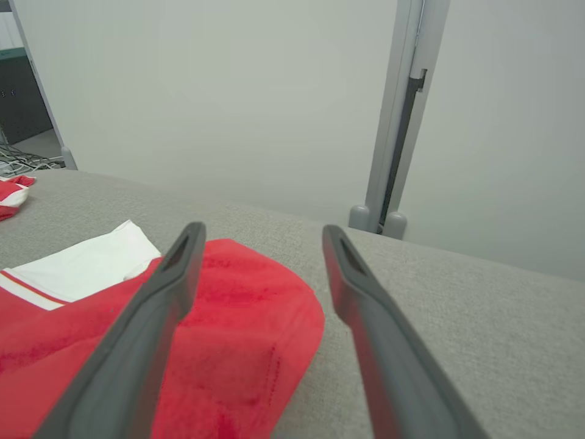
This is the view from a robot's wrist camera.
In this image, the spot at (350,49) is behind the spot at (471,321) by roughly 24.7 cm.
The estimated depth of the spot at (287,75) from the camera is 54.0 cm.
From the viewpoint of this photo, the spot at (481,202) is 53.1 cm away.
Comparing the spot at (131,62) with the spot at (308,77), the nearer to the camera is the spot at (308,77).
The spot at (166,217) sits 35.0 cm from the camera.
